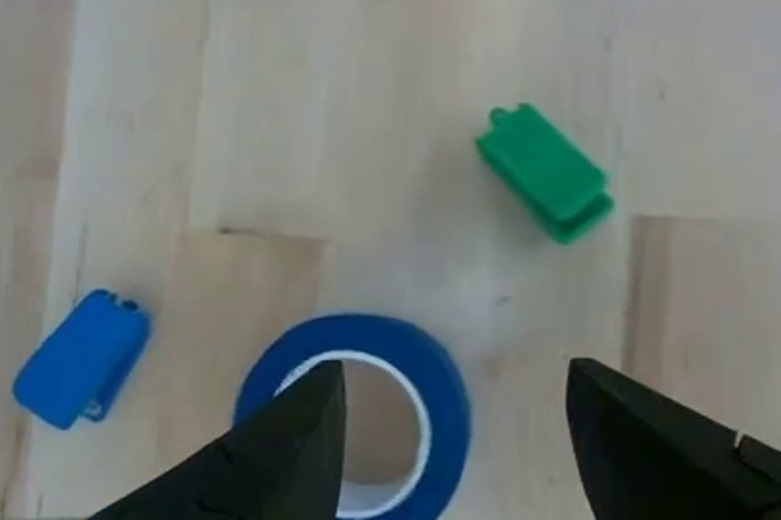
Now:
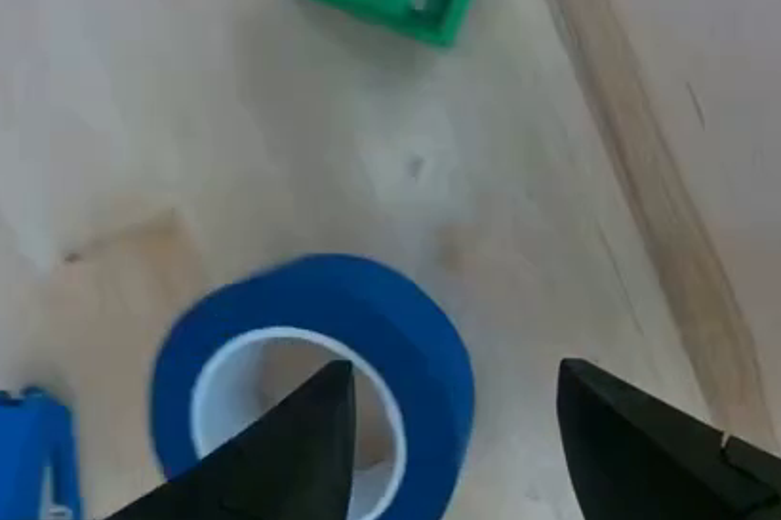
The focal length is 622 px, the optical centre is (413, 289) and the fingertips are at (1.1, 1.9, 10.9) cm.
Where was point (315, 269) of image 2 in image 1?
[411, 334]
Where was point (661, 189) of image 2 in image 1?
[648, 364]
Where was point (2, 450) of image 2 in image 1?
[94, 341]
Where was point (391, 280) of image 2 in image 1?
[453, 365]
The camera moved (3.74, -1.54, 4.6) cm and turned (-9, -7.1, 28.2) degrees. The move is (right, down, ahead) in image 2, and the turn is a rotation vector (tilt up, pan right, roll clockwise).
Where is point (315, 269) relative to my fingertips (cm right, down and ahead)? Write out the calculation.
Same point in image 1: (411, 334)
Lens distortion: small
With the camera's turn undone = (411, 334) rotated by (9, 7.1, -28.2) degrees = (484, 217)
Parallax in x = 484 - 315 = 169 px
Pixels from centre = 484 - 413 = 71 px
Depth = (focal length * move right - pixels from centre * move ahead) / parallax = (622 * 3.74 - 71 * 4.6) / 169 = (2326.28 - 326.6) / 169 = 1999.68 / 169 = 11.8 cm
Right of the camera = (x - centre x) * depth / focal length = (315 - 413) * 11.8 / 622 = -1.9 cm
Down from the camera = (y - centre y) * depth / focal length = (269 - 289) * 11.8 / 622 = -0.4 cm
From the fingertips = (right, down, depth) - fingertips = (-1.9, -0.4, 11.8) - (1.1, 1.9, 10.9) = (-3.0, -2.3, 0.9) cm
Would closing now pinch that exact spot? no
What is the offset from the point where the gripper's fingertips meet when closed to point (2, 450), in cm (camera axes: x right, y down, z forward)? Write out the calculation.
Same point in image 1: (94, 341)
Lens distortion: small
With the camera's turn undone = (94, 341) rotated by (9, 7.1, -28.2) degrees = (222, 364)
Parallax in x = 222 - 2 = 220 px
Pixels from centre = 222 - 413 = -191 px
Depth = (focal length * move right - pixels from centre * move ahead) / parallax = (622 * 3.74 - (-191) * 4.6) / 220 = (2326.28 - (-878.6)) / 220 = 3204.88 / 220 = 14.6 cm
Right of the camera ≈ -9.8 cm
Down from the camera ≈ 3.8 cm
From the fingertips = (right, down, depth) - fingertips = (-9.8, 3.8, 14.6) - (1.1, 1.9, 10.9) = (-10.9, 1.9, 3.7) cm
Would closing now pinch that exact spot? no
